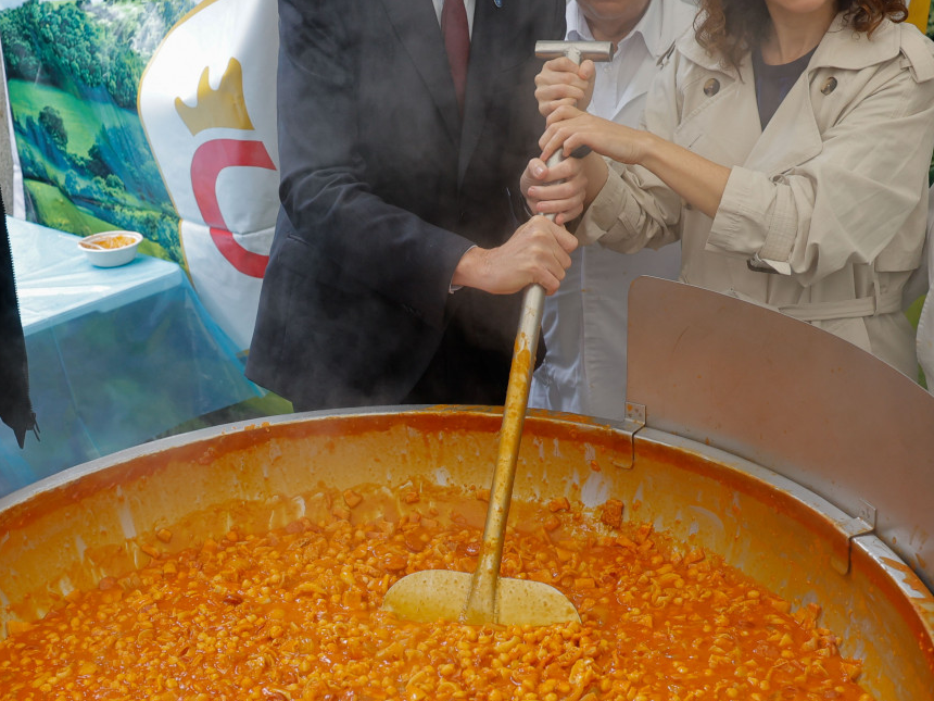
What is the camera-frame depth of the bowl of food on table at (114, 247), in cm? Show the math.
Edges: (78, 246), (142, 236)
True size across the line of sight ≈ 27.7 cm
Size in the image = √((142 − 78)² + (246 − 236)²) = 65 px
Focal length ≈ 870 px
Depth = focal length × true size ÷ size in the image = 870 × 27.7 ÷ 65 = 370.8 cm
